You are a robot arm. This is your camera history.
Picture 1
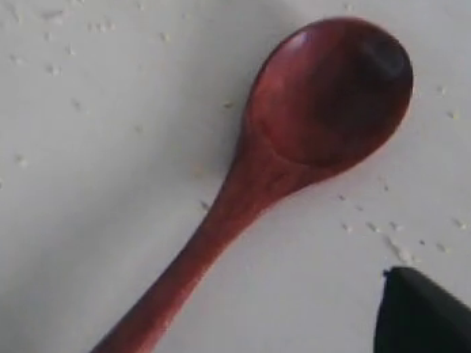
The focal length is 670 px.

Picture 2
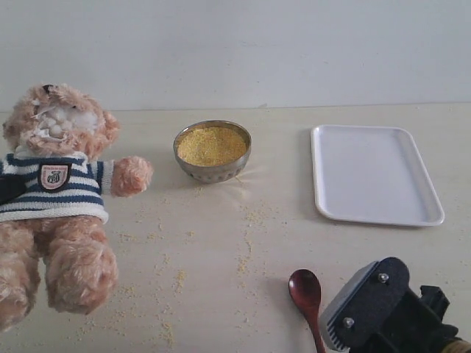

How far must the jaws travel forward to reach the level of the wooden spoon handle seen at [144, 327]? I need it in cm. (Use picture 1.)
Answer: 3.7 centimeters ahead.
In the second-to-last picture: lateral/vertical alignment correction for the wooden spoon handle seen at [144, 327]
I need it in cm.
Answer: About 1.0 centimeters to the left and 3.1 centimeters down.
